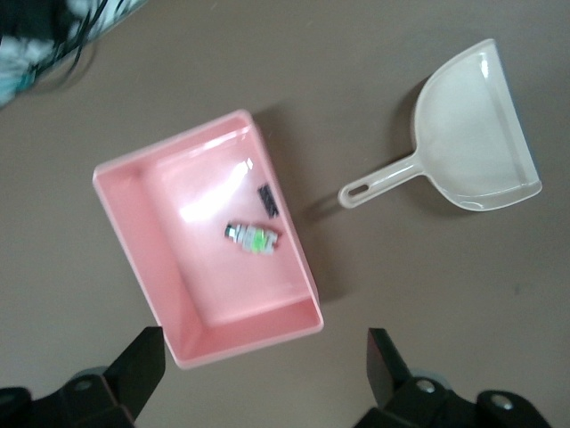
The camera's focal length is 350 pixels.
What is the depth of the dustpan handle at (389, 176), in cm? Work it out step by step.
Real span ≈ 12.7 cm
Edges: (340, 201), (418, 162)
Apparent span = √((418 − 340)² + (201 − 162)²) = 87 px
Distance = focal length × real span / apparent span = 350 × 12.7 / 87 = 51.1 cm
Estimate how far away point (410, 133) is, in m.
0.530
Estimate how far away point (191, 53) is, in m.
0.536
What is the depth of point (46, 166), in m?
0.596
